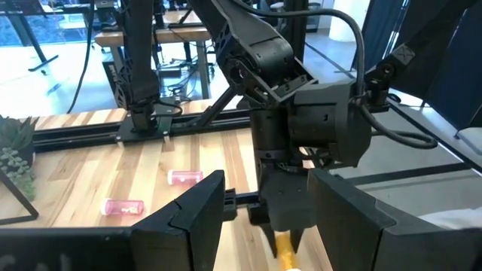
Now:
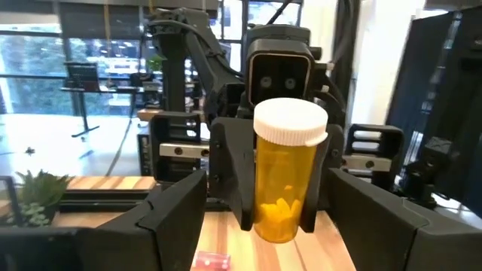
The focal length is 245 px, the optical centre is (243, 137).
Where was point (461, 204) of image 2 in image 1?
[423, 101]
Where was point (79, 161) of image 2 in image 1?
[47, 97]
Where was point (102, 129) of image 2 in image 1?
[62, 59]
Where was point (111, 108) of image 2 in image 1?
[67, 32]
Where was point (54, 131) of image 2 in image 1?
[6, 66]
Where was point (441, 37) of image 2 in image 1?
out of view
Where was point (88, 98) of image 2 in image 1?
[34, 22]
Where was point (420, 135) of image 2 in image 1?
[396, 34]
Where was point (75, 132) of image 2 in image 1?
[32, 66]
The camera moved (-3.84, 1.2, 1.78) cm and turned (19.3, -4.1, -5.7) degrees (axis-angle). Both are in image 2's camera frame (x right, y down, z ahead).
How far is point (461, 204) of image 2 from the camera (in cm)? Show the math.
Match in image 1: (423, 101)
Lens distortion: small
With the camera's turn undone = (423, 101) rotated by (-19.3, 4.1, 5.7) degrees = (454, 205)
Disparity in x = 454 - 461 = -7 px, too small to triangulate
Depth ~ 223.8 cm
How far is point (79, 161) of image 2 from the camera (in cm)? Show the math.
Match in image 1: (47, 97)
Lens distortion: small
With the camera's turn undone = (47, 97) rotated by (-19.3, 4.1, 5.7) degrees = (77, 163)
Disparity in x = 77 - 79 = -2 px, too small to triangulate
Depth ~ 290.0 cm
